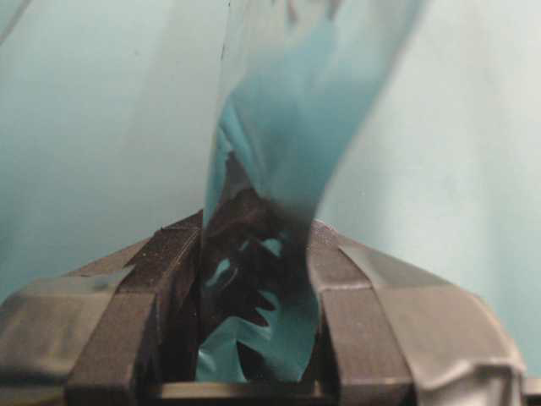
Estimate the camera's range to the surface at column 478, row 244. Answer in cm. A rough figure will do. 20 cm.
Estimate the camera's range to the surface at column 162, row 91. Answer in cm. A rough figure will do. 21 cm.
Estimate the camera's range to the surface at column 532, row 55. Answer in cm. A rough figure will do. 26 cm.
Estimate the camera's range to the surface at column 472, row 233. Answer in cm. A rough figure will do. 20 cm.
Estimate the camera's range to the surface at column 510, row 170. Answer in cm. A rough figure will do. 22 cm.
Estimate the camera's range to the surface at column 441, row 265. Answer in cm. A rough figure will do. 19 cm.
